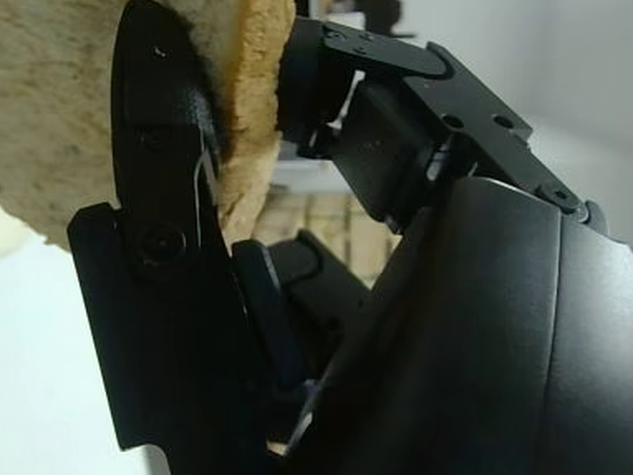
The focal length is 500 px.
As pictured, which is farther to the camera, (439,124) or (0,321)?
(0,321)

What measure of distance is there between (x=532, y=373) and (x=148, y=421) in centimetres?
5.2

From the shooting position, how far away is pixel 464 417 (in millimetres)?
56

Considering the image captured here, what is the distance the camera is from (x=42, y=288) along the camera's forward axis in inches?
16.30

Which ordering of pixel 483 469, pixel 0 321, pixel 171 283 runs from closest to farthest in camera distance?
pixel 483 469 → pixel 171 283 → pixel 0 321

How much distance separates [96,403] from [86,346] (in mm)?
66

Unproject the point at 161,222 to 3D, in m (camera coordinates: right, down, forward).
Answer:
(-0.024, -0.002, 0.077)

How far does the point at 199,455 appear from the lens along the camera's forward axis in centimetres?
6.7

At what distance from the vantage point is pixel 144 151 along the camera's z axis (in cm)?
8.0

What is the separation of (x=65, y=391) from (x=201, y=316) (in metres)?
0.448

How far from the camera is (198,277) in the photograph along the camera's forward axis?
7.5cm

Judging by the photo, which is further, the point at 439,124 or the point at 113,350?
the point at 439,124

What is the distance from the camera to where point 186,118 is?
0.084 meters

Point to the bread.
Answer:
[37, 52]

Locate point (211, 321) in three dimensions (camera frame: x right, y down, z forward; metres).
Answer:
(-0.016, 0.013, 0.073)

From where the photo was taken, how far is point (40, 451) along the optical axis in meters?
0.409

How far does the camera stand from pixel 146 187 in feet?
0.257

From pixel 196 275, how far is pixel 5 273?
37.0cm
